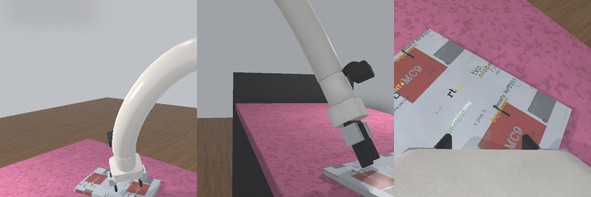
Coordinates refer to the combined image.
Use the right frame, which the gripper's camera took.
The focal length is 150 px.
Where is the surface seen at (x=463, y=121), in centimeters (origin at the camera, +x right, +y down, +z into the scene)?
(-3.0, 2.4, 16.0)

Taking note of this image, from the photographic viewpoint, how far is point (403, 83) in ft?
0.547

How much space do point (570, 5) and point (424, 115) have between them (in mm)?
2103

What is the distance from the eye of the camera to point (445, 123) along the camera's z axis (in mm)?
155

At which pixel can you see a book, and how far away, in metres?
(452,102), 0.167 metres

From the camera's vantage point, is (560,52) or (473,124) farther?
(560,52)

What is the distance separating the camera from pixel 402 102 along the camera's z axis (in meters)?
0.157

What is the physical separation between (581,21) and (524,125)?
1.880 m

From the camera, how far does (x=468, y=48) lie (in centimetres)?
22.1

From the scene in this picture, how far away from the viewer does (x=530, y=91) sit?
193 millimetres

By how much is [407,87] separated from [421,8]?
15.5 cm

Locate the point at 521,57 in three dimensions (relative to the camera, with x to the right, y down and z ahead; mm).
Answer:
(43, -61, 230)

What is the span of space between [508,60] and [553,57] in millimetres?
73

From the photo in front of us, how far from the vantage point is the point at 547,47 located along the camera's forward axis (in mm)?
250

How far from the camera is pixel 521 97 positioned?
0.612 ft
